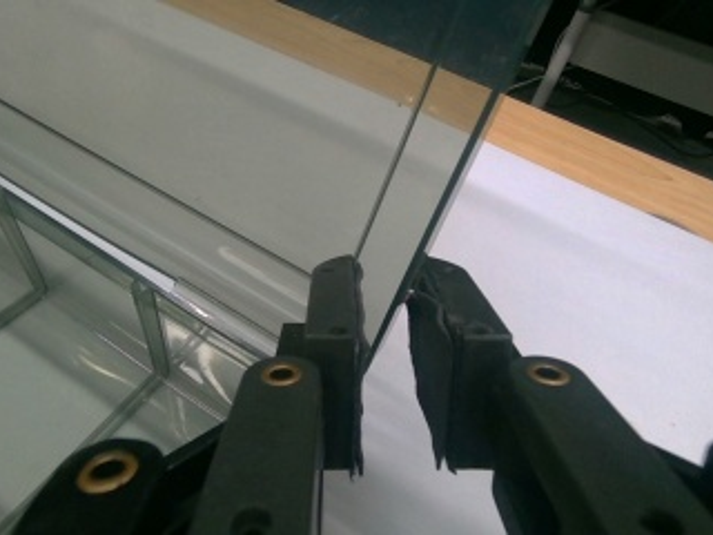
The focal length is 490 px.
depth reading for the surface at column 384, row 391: 14.7 cm
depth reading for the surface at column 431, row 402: 8.6 cm
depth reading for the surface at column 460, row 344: 7.5 cm
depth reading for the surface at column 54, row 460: 11.7 cm
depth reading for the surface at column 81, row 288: 13.9 cm
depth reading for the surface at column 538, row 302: 18.2 cm
